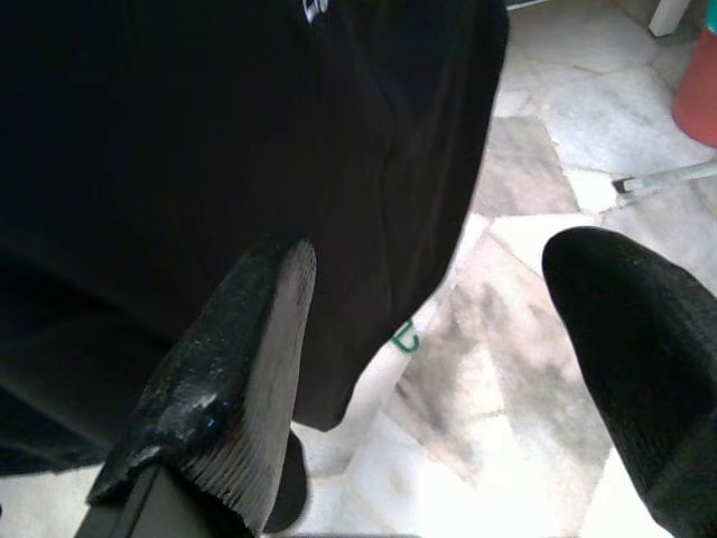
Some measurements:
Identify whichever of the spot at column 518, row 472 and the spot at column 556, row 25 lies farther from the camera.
the spot at column 556, row 25
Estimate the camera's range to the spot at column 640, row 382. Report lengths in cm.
6.8 centimeters
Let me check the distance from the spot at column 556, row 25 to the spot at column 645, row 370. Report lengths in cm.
106.8 centimeters
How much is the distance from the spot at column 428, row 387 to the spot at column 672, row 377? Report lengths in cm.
62.0 centimeters
